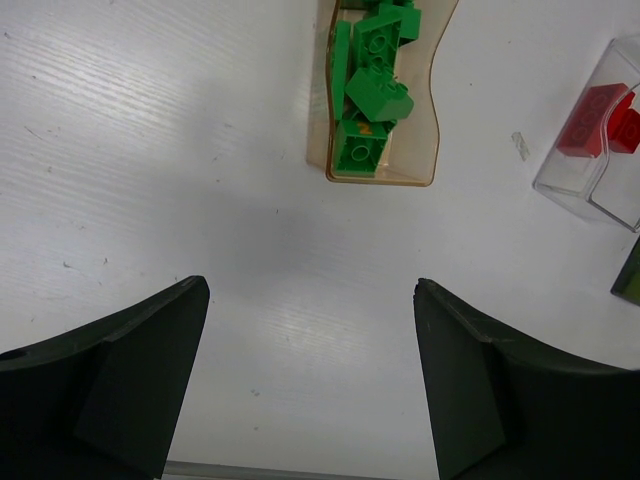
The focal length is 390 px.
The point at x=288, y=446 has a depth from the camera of 38.9 centimetres.
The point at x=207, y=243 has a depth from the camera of 30.7 centimetres.
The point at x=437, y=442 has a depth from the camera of 11.4 centimetres.
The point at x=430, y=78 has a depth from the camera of 31.8 centimetres.
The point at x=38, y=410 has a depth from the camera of 6.5 centimetres.
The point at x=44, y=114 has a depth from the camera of 25.2 centimetres.
